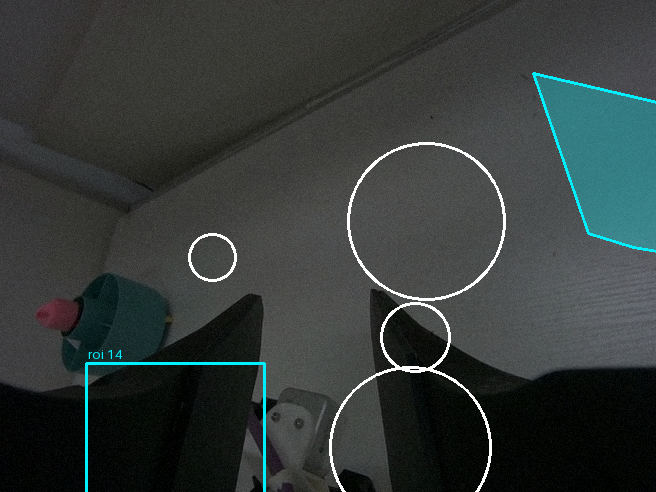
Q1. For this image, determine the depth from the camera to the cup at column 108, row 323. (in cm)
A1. About 57.2cm

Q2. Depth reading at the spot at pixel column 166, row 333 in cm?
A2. About 62.3cm

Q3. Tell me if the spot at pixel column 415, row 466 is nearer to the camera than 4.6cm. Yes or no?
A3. No

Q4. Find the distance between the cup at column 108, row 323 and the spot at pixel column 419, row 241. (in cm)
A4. About 45.0cm

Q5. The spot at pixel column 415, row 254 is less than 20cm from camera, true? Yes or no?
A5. No

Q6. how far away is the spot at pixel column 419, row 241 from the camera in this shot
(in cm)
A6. About 42.7cm

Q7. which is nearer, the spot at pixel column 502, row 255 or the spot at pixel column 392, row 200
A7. The spot at pixel column 502, row 255

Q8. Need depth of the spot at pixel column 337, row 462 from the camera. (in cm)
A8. About 38.5cm

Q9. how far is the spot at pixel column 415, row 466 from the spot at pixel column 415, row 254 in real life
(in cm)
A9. About 36.0cm

